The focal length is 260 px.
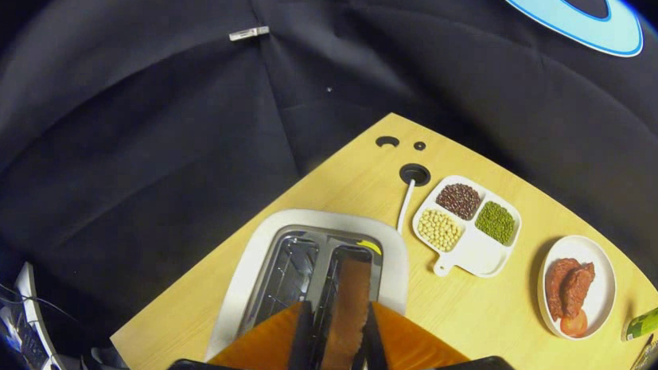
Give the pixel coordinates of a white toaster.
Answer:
(255, 266)

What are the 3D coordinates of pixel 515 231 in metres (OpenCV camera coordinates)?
(0.290, 0.077, 0.326)

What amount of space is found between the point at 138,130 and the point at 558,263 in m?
0.890

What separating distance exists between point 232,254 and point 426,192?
0.328m

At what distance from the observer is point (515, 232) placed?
0.324 m

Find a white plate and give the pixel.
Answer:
[600,282]

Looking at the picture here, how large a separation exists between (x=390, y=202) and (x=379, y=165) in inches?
3.82

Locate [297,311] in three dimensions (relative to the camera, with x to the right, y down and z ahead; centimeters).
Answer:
(-1.8, 7.9, 12.8)

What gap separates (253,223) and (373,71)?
48.5cm

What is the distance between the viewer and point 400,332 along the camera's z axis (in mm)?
100

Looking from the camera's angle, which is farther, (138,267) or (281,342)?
(138,267)

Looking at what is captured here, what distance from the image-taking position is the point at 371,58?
55.3cm

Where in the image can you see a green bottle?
(653, 320)

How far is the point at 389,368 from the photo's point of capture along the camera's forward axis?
72 millimetres

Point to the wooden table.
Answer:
[485, 313]

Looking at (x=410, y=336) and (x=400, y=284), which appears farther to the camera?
(x=400, y=284)

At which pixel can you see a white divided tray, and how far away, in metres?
[478, 255], 0.309 metres

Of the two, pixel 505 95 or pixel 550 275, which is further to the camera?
pixel 505 95

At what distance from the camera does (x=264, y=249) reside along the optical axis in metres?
0.186

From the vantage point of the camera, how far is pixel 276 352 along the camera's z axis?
0.085 metres

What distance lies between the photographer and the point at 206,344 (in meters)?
0.260

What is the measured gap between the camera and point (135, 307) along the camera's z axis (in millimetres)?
666
